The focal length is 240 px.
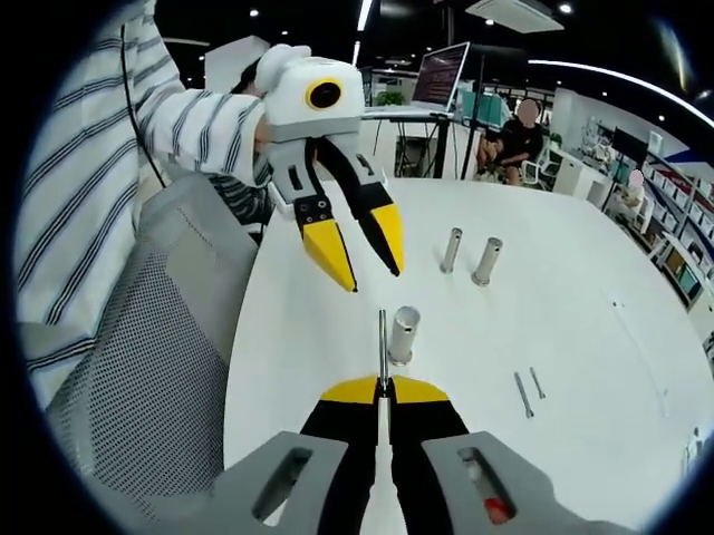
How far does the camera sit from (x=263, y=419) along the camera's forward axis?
159mm

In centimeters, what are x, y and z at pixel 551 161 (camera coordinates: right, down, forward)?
(247.9, -155.1, 229.5)

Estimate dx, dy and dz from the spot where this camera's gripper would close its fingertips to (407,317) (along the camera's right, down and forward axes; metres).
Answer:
(0.022, -0.029, 0.046)

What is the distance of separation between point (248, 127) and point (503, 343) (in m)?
0.352

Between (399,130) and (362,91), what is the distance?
1.815 metres

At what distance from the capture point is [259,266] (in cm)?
30.5

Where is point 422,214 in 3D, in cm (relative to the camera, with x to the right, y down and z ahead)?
(9.2, -10.8, 42.3)

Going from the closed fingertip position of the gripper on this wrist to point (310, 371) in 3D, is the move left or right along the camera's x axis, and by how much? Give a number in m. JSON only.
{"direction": "left", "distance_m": 0.061}

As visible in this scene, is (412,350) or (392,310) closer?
(412,350)

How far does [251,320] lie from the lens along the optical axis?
23.9cm

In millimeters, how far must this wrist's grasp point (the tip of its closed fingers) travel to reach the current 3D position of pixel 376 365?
86

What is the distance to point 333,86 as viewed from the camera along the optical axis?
0.397ft

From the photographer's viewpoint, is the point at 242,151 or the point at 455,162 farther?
the point at 455,162

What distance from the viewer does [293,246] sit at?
1.118 ft

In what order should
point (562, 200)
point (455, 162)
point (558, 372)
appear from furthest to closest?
point (455, 162) → point (562, 200) → point (558, 372)

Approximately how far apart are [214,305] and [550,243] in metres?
0.584

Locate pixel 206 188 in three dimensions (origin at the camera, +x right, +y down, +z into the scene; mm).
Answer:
(-236, -120, 261)

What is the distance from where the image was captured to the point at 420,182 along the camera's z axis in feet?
1.799

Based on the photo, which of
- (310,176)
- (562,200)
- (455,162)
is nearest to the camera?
(310,176)

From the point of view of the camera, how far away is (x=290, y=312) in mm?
250

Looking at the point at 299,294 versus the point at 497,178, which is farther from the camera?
the point at 497,178

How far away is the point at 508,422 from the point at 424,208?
1.265 ft

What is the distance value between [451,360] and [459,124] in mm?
2053

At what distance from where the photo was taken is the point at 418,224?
0.394 m

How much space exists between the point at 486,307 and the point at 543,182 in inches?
136.93

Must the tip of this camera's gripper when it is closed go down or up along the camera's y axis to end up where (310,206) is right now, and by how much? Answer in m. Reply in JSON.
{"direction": "up", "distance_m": 0.104}

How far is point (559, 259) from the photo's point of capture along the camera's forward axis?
342 mm
